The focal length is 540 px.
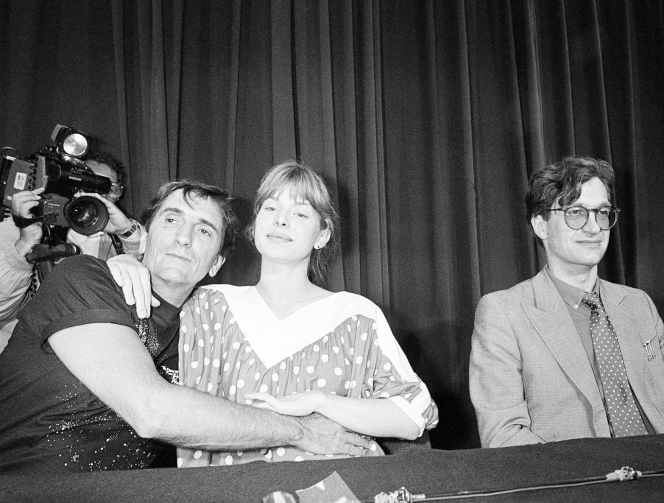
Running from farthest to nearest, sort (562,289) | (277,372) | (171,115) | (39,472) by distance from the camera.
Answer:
(171,115) → (562,289) → (277,372) → (39,472)

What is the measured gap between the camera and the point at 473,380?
1.62 metres

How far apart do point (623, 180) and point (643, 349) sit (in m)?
1.10

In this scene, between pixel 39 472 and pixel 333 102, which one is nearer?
pixel 39 472

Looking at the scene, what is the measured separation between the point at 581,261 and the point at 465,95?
969mm

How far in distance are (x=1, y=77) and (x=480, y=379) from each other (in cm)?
208

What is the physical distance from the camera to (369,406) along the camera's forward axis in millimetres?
1279

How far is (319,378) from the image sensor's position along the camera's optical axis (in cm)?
138

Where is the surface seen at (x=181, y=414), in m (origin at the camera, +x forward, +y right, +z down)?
(1.09, -0.31, 0.33)

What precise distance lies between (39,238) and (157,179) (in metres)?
0.47

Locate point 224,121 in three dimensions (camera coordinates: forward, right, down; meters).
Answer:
(2.14, -0.43, -0.52)

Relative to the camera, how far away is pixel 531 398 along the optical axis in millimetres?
1580

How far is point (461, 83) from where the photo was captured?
236 cm

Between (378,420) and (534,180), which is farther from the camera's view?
(534,180)

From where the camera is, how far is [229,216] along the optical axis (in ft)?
5.52

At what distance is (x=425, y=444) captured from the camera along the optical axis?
4.79 ft

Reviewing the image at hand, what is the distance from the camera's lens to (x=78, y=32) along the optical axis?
2.11 m

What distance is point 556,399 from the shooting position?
156 cm

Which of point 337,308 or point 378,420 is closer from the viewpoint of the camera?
point 378,420

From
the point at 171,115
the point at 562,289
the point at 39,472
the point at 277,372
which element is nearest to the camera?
the point at 39,472

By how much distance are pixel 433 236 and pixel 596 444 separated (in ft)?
4.55

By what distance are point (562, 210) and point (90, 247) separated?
1673 mm

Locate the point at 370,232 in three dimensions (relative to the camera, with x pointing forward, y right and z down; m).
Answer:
(2.20, 0.16, -0.08)
